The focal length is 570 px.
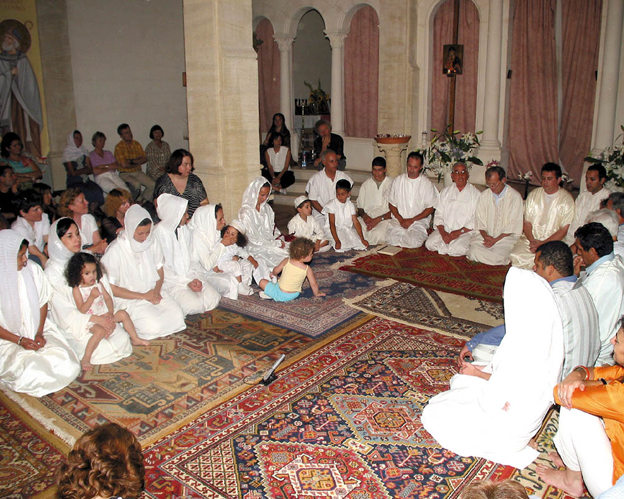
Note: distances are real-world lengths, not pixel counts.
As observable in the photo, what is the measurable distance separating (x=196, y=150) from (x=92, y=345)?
391cm

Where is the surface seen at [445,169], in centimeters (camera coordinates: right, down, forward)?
(212, -127, 908)

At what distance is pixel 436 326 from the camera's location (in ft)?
17.7

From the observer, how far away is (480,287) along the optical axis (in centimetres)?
641

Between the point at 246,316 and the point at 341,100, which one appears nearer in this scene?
the point at 246,316

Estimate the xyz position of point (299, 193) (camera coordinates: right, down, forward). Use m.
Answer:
(-0.24, -1.07, 11.04)

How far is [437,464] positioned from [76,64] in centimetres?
970

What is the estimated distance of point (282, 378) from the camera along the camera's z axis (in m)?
4.49

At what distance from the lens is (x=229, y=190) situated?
25.5 ft

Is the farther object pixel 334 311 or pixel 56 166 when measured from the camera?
pixel 56 166

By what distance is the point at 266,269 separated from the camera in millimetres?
6723

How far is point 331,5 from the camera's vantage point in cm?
1166

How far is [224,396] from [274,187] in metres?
6.75

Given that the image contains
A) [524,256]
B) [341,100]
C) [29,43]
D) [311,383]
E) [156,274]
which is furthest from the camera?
[341,100]

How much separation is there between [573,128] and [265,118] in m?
6.83

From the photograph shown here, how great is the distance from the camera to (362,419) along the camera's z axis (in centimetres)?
397

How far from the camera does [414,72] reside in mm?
10805

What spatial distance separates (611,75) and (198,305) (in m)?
7.17

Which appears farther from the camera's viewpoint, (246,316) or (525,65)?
(525,65)

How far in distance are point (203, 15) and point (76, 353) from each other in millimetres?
4736

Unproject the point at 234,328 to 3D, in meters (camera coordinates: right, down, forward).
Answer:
(-0.74, 0.75, 5.43)

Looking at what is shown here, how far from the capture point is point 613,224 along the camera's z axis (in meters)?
5.36

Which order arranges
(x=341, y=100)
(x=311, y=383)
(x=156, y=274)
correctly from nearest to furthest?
(x=311, y=383) → (x=156, y=274) → (x=341, y=100)
